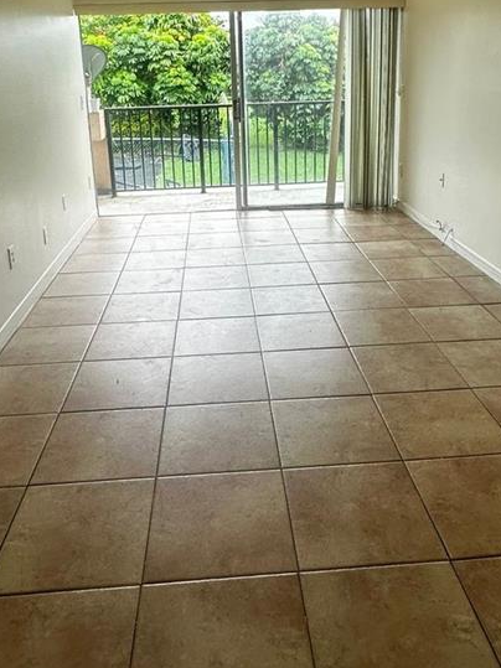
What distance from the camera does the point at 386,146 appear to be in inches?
185

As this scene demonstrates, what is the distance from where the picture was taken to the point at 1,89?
257cm

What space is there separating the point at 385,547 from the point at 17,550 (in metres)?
1.01

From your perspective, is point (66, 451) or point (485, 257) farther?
point (485, 257)

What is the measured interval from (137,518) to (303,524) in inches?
19.2

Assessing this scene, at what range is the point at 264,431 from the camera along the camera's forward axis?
2.10 metres

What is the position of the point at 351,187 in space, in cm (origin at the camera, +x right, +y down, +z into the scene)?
(94, -141, 490)

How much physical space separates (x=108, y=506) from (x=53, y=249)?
2227 mm

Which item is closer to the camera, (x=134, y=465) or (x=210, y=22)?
(x=134, y=465)

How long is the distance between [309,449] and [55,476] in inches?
33.4

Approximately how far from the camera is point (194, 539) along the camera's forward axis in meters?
1.70

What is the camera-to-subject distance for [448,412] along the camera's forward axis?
2175 millimetres

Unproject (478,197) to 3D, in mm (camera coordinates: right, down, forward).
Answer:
(1454, -902, 3362)

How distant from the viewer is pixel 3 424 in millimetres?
2200

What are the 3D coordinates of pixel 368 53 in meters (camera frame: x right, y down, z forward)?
(1.03, -2.44, 4.29)

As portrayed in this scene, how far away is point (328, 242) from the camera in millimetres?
4057

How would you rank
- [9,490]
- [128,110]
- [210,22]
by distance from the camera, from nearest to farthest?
[9,490], [128,110], [210,22]

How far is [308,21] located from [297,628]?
18.2ft

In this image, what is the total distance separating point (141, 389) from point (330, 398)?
0.77m

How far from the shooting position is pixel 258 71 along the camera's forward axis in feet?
16.9

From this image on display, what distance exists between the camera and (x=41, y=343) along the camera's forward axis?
2773 millimetres

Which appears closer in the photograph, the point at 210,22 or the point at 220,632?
the point at 220,632

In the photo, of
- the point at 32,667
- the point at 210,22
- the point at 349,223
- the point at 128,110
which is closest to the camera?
the point at 32,667
